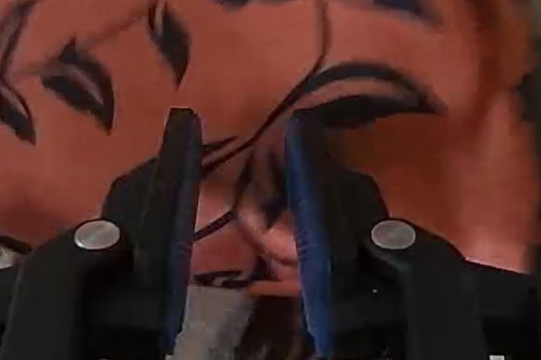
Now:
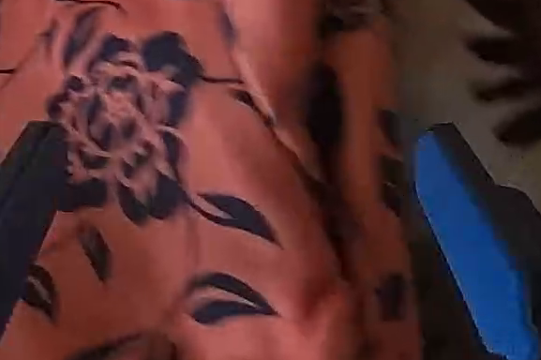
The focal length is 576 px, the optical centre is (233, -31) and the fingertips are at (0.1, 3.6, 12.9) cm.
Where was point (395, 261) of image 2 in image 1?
[526, 60]
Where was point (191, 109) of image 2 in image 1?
out of view
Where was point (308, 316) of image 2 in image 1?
[479, 109]
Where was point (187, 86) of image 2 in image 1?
out of view
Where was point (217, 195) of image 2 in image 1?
out of view
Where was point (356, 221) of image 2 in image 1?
[498, 15]
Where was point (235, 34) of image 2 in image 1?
out of view
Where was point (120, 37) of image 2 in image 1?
out of view
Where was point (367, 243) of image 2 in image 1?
[506, 38]
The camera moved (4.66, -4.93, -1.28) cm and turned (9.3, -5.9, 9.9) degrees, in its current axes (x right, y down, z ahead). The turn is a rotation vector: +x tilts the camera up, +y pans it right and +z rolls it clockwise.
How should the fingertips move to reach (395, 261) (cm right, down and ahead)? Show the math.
Same point in image 1: (526, 60)
Lens distortion: large, but it has little effect on this depth
Corrected for the turn = (526, 60) rotated by (-9.3, 5.9, -9.9) degrees = (638, 104)
Disparity in x = 638 - 395 = 243 px
Pixels from centre = 638 - 233 = 405 px
Depth = (focal length * move right - pixels from centre * move ahead) / disparity = (576 * 4.66 - 405 * (-1.28)) / 243 = (2684.16 - (-518.4)) / 243 = 3202.56 / 243 = 13.2 cm
Right of the camera ≈ 4.2 cm
Down from the camera ≈ 7.6 cm
Offset = (right, down, depth) - fingertips = (4.2, 7.6, 13.2) - (0.1, 3.6, 12.9) = (4.1, 4.0, 0.3) cm
Between the fingers? no
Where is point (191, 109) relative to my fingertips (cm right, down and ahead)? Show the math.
Same point in image 1: out of view, so can't triangulate
Depth ≈ 16.3 cm
Right of the camera = (x - centre x) * depth / focal length = (191 - 233) * 16.3 / 576 = -1.2 cm
Down from the camera = (y - centre y) * depth / focal length = (109 - (-31)) * 16.3 / 576 = 4.0 cm
Offset = (right, down, depth) - fingertips = (-1.2, 4.0, 16.3) - (0.1, 3.6, 12.9) = (-1.3, 0.4, 3.4) cm
Between the fingers? no
